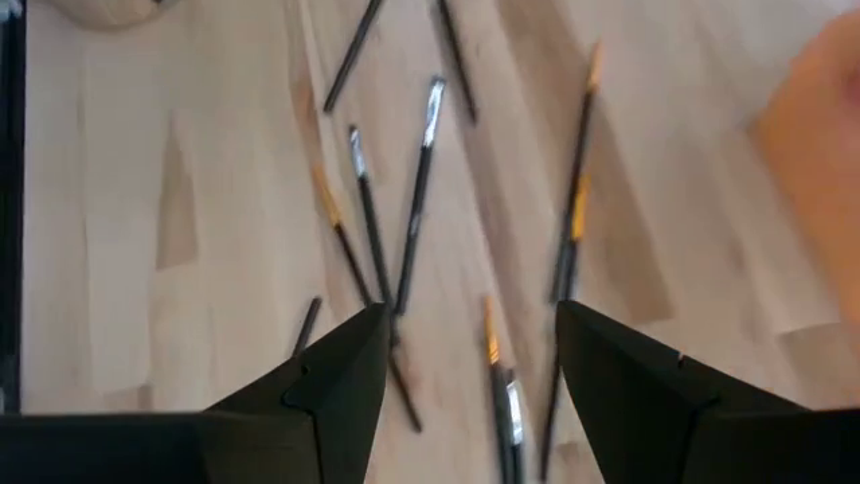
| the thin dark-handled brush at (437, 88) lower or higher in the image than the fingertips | higher |
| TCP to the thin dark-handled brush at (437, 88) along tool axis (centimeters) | 20 |
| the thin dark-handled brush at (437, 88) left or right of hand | left |
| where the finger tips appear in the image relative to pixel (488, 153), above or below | below |
